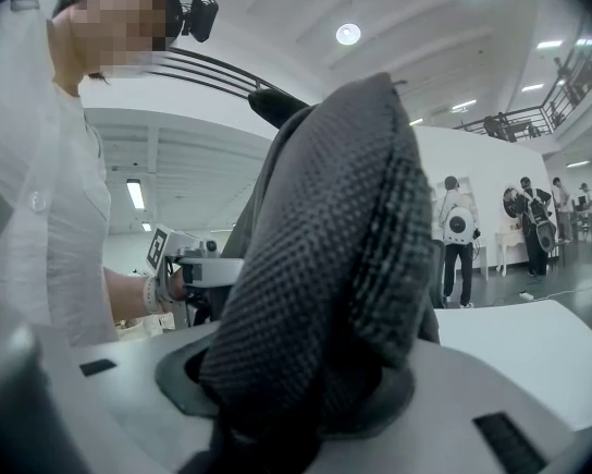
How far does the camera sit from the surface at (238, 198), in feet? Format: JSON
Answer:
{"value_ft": 12.8}
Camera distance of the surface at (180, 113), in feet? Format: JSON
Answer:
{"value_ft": 3.2}
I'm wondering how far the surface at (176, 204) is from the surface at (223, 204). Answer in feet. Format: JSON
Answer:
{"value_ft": 3.9}
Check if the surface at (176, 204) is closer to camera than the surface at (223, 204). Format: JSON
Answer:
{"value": true}
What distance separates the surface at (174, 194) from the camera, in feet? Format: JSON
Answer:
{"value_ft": 9.2}
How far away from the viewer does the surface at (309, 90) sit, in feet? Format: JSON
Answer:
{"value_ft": 9.5}
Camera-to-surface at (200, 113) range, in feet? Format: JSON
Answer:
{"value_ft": 3.7}
